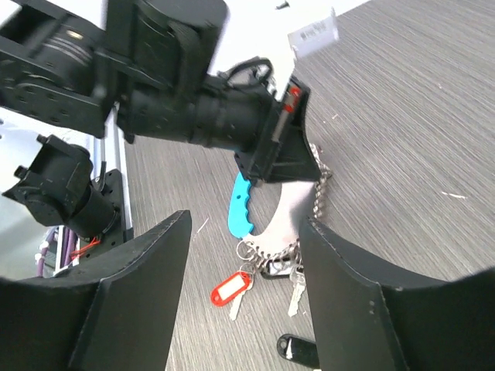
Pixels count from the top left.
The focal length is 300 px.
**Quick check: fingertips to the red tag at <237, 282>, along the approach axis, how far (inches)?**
approx. 2.0 inches

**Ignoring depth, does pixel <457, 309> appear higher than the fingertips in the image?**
no

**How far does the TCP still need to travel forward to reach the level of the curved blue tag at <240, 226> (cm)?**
approx. 11.7 centimeters

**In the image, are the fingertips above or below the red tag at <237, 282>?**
above

